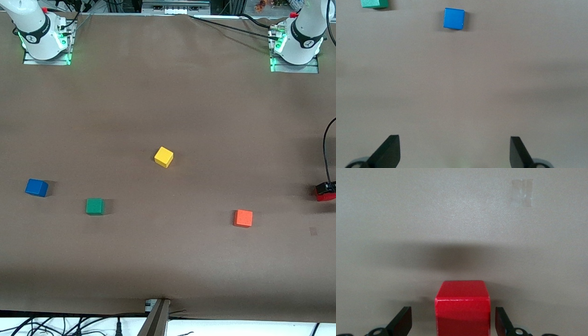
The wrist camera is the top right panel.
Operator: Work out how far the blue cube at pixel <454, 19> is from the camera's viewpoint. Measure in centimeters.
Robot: 48.3 cm.
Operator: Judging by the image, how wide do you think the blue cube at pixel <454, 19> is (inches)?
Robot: 2.1 in.
